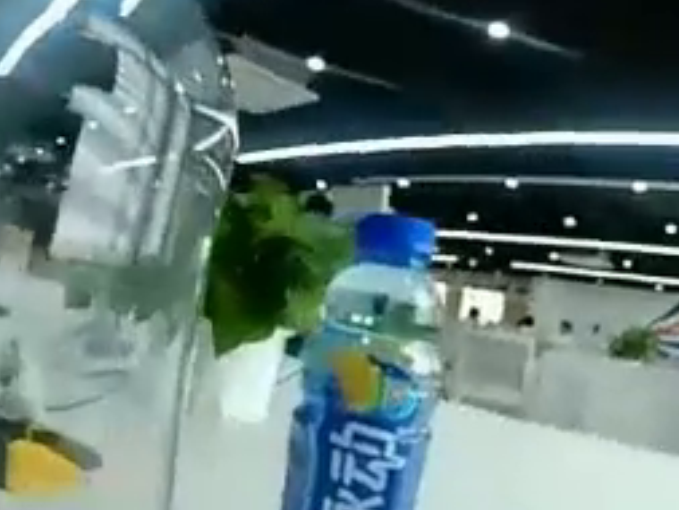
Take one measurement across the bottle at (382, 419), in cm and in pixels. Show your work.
True size ≈ 6.7 cm
Edges: (294, 408), (432, 426)
Size in pixels = √((432 − 294)² + (426 − 408)²) = 139 px
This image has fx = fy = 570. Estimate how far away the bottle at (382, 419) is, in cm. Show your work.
Distance from the camera = focal length × true size / size in pixels = 570 × 6.7 / 139 = 27.5 cm
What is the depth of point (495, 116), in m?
4.131
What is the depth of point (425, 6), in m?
3.072
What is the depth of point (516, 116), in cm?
405.1
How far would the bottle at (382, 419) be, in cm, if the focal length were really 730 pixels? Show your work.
Distance from the camera = focal length × true size / size in pixels = 730 × 6.7 / 139 = 35.2 cm
